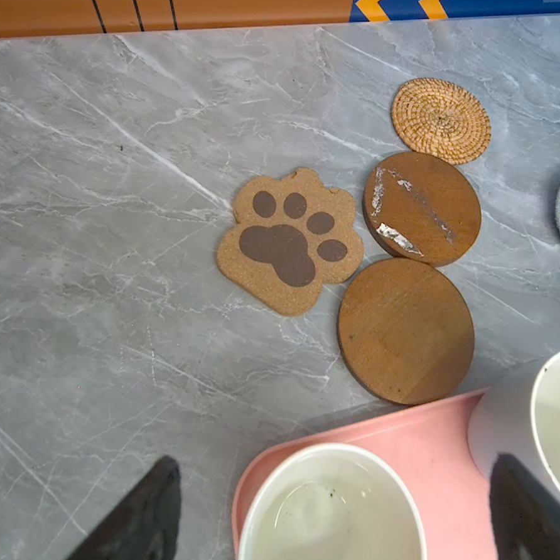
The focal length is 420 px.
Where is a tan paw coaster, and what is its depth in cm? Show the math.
Pixel: (292, 248)
Opposite edges: (236, 199), (348, 277)
Size in the image = sqrt((348 - 236)^2 + (277 - 199)^2) = 136 px
Actual size ≈ 11.3 cm
Depth = focal length * actual size / size in the image = 420 * 11.3 / 136 = 34.9 cm
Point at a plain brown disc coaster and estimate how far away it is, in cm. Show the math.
Pixel: (405, 324)
Opposite edges: (340, 344), (470, 318)
Size in the image = sqrt((470 - 340)^2 + (344 - 318)^2) = 133 px
Actual size ≈ 11.0 cm
Depth = focal length * actual size / size in the image = 420 * 11.0 / 133 = 34.7 cm
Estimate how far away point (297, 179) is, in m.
0.377
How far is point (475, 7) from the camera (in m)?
0.554
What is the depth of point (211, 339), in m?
0.314
